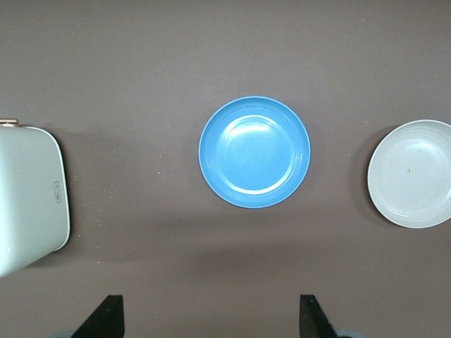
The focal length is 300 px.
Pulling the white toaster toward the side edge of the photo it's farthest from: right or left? right
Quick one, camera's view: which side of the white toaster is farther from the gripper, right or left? left
